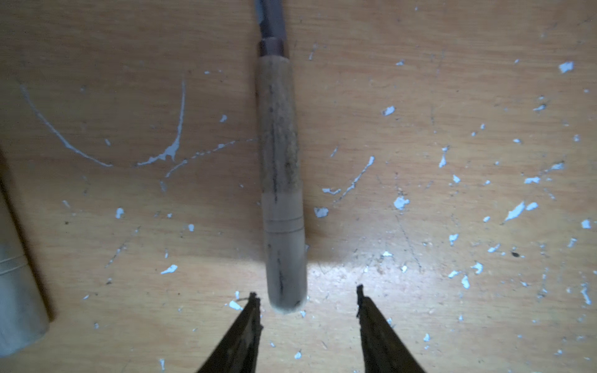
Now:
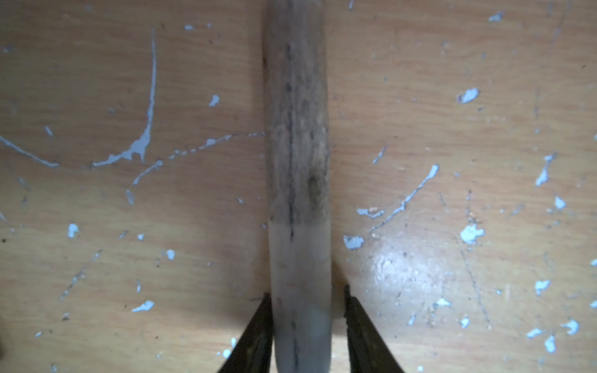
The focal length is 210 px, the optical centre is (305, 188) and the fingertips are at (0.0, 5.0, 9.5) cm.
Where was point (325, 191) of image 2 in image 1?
[296, 172]
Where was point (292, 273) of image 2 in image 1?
[277, 225]
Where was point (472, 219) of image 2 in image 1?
[400, 192]
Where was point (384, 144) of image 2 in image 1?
[337, 143]
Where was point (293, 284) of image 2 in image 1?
[278, 233]
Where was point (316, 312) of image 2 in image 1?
[294, 251]
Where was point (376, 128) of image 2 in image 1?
[331, 133]
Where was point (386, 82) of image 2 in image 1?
[335, 103]
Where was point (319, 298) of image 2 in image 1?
[295, 241]
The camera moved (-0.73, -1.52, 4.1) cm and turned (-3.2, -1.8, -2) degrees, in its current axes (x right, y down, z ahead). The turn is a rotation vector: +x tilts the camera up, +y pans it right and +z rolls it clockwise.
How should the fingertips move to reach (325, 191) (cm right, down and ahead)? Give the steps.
Match in image 1: (296, 172)
Lens distortion: small, but non-square pixels can throw off triangulation
Depth by eye ≈ 7.6 cm
Right of the camera = (x - centre x) * depth / focal length = (325 - 305) * 7.6 / 210 = 0.7 cm
Down from the camera = (y - centre y) * depth / focal length = (191 - 188) * 7.6 / 210 = 0.1 cm
From the fingertips = (right, down, depth) - fingertips = (0.7, 0.1, 7.6) - (0.0, 5.0, 9.5) = (0.7, -4.9, -1.9) cm
Between the fingers? no
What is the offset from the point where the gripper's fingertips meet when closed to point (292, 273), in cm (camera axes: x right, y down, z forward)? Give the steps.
Match in image 1: (277, 225)
Lens distortion: small
With the camera's turn undone = (277, 225) rotated by (3.2, 1.8, 2) degrees = (283, 212)
Parallax in y = 212 - 273 = -61 px
Pixels from centre = 212 - 188 = 24 px
Depth = (focal length * move down - pixels from centre * move ahead) / parallax = (210 * (-1.52) - 24 * 4.1) / (-61) = (-319.2 - 98.4) / (-61) = -417.6 / (-61) = 6.8 cm
Right of the camera ≈ -0.4 cm
Down from the camera ≈ 2.6 cm
From the fingertips = (right, down, depth) - fingertips = (-0.4, 2.6, 6.8) - (0.0, 5.0, 9.5) = (-0.4, -2.4, -2.7) cm
Between the fingers? no
